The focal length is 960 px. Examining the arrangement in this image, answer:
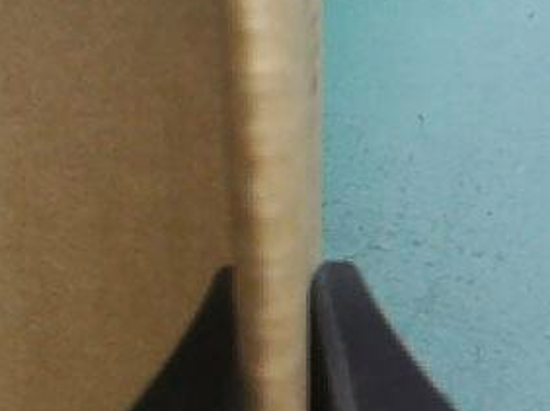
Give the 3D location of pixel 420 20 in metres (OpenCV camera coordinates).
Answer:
(0.082, -0.104, 0.533)

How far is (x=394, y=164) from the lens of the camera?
501 mm

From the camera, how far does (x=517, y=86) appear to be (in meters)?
0.509

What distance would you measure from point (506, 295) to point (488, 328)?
0.060ft

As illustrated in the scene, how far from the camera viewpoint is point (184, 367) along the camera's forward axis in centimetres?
9.5

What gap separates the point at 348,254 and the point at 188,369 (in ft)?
1.290

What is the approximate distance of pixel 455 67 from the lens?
20.41 inches

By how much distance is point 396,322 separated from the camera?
469 mm

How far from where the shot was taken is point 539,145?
494 millimetres

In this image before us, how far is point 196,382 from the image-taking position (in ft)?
0.303

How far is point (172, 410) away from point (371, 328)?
0.025 m

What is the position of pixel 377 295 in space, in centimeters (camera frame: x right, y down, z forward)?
(4.9, 4.3, 47.5)

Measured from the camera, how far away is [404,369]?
0.094 meters

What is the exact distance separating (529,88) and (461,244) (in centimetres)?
9.6

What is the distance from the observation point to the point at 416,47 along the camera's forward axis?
52.6 cm

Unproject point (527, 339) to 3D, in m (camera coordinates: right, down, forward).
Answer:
(0.116, 0.061, 0.458)
